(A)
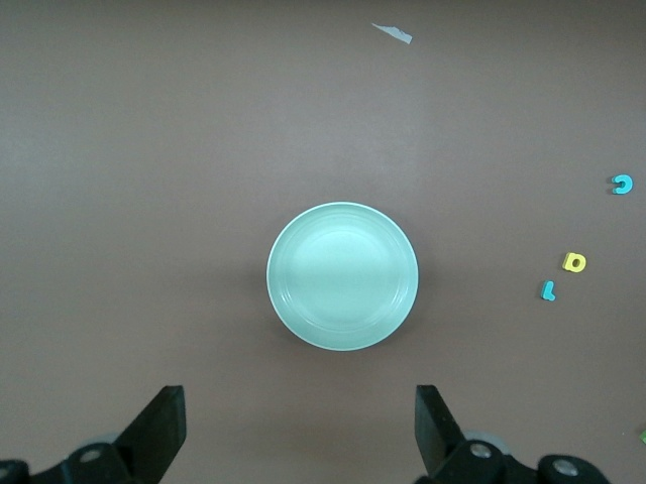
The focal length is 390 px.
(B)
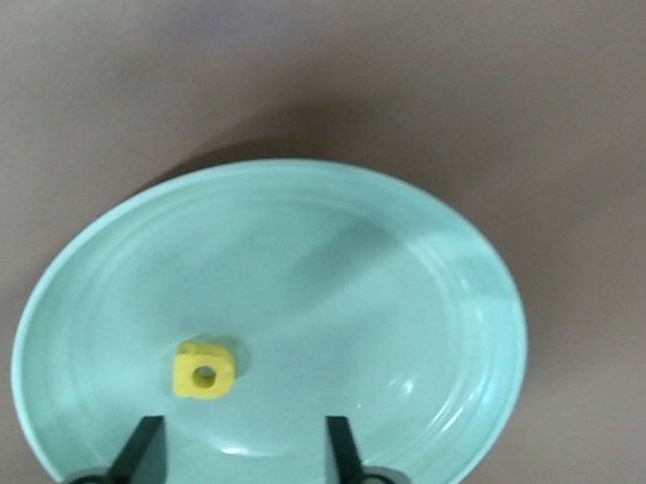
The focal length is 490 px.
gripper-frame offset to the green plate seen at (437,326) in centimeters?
Right by 7.7 cm, up by 2.9 cm and forward by 4.1 cm
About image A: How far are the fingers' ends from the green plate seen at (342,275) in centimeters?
36.8 cm
